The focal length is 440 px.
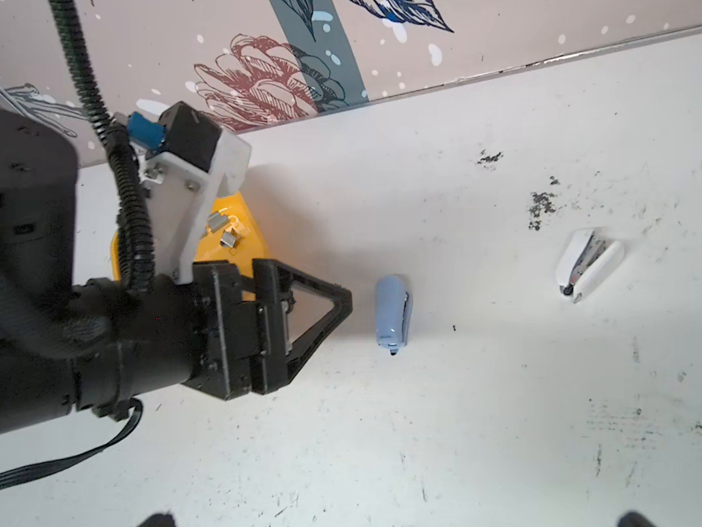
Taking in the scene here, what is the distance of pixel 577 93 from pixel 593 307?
0.27m

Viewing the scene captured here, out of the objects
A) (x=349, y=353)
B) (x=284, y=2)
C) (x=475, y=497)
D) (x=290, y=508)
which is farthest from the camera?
(x=284, y=2)

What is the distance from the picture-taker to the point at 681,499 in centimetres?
25.5

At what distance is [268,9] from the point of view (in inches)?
24.47

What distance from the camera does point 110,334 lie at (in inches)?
8.18

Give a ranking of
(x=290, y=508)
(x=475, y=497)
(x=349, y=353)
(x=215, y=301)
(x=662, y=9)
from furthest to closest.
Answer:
1. (x=662, y=9)
2. (x=349, y=353)
3. (x=290, y=508)
4. (x=475, y=497)
5. (x=215, y=301)

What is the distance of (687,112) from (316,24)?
0.46 m

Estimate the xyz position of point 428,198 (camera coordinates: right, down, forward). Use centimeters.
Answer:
(8.9, -6.7, 49.0)

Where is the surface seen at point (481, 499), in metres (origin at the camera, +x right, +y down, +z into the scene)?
(0.095, 0.160, 0.304)

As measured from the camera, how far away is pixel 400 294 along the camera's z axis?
39.5 centimetres

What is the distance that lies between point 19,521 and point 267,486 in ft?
0.91

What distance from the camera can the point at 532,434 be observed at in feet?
1.03

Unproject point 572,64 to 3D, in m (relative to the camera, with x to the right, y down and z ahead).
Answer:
(0.272, -0.226, 0.521)

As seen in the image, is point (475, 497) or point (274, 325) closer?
point (274, 325)

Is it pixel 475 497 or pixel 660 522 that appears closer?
pixel 660 522

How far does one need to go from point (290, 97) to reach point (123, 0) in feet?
0.81

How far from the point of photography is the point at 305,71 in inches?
26.53

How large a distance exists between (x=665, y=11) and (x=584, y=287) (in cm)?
38.0

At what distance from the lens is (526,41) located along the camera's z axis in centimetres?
56.4

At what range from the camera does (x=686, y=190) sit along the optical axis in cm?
37.0

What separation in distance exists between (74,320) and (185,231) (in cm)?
7.8

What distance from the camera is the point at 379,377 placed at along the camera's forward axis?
0.39 meters

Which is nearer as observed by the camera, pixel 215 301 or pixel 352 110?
pixel 215 301
